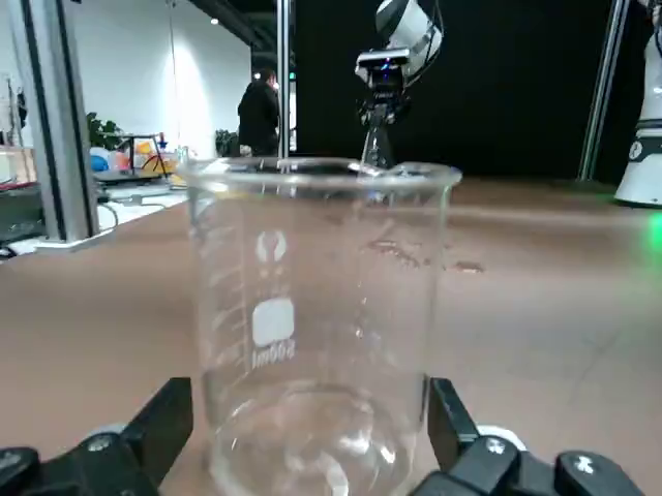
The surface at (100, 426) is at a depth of 184 millimeters.
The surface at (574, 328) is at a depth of 297 millimeters.
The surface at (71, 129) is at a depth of 429 millimeters.
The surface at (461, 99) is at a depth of 1485 millimeters.
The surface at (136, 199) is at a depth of 733 millimeters.
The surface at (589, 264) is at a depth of 456 millimeters.
